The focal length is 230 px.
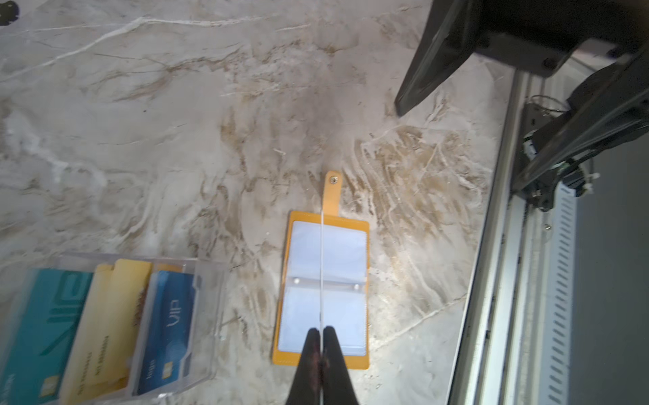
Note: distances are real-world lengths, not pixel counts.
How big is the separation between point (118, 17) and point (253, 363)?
0.488 metres

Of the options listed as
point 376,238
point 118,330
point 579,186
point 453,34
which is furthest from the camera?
point 579,186

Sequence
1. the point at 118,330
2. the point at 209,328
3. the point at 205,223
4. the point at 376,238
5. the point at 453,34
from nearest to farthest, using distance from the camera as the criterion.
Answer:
the point at 453,34
the point at 118,330
the point at 209,328
the point at 205,223
the point at 376,238

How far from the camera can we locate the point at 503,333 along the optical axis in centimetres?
29.6

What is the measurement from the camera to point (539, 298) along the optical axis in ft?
1.052

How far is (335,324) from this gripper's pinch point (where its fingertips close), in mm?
171

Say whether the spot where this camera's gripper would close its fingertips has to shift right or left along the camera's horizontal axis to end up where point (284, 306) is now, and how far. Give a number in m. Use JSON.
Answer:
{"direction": "left", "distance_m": 0.038}

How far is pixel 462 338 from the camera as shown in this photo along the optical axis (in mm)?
287

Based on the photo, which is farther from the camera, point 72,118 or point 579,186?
point 579,186

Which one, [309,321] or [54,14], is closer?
[309,321]

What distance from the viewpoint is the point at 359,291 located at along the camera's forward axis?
267 millimetres

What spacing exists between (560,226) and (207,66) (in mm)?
597

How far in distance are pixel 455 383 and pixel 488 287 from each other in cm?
12.5

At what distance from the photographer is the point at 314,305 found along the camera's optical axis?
0.253 m

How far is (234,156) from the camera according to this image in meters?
0.303

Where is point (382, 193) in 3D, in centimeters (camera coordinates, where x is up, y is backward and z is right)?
(2.5, -32.6, 8.9)

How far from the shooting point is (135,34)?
33.5 cm

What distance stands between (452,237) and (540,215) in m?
0.173

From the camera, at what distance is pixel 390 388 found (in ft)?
0.824

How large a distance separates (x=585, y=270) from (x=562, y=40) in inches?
15.25

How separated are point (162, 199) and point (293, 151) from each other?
0.170 m

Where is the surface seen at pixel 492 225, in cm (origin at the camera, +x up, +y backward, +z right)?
(-1.7, -34.5, 26.0)

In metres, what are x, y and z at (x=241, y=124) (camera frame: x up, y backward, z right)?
(0.116, -0.320, -0.111)

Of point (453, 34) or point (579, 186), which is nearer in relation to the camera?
point (453, 34)

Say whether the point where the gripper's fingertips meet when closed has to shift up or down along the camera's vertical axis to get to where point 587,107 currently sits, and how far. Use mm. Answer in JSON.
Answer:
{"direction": "up", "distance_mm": 90}

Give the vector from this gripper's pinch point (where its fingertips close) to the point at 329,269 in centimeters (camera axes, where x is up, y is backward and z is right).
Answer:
(-1.2, -17.7, 1.1)

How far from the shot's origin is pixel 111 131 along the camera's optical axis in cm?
28.5
